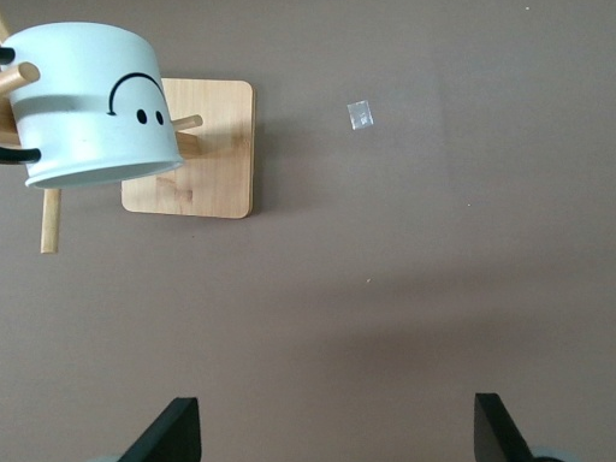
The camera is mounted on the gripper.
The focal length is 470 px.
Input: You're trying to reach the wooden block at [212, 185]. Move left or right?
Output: From what I can see, left.
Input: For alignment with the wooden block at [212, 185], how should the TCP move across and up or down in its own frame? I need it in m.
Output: Go 0.178 m left and 0.080 m up.
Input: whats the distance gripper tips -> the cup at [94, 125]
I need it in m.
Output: 0.224 m away.
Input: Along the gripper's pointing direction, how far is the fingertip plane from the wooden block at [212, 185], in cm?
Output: 40.0 cm from the fingertips.
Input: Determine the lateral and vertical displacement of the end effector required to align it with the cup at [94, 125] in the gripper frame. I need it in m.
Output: Go 0.152 m left and 0.114 m up.
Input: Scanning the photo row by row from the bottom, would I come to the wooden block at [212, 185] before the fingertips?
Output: No.
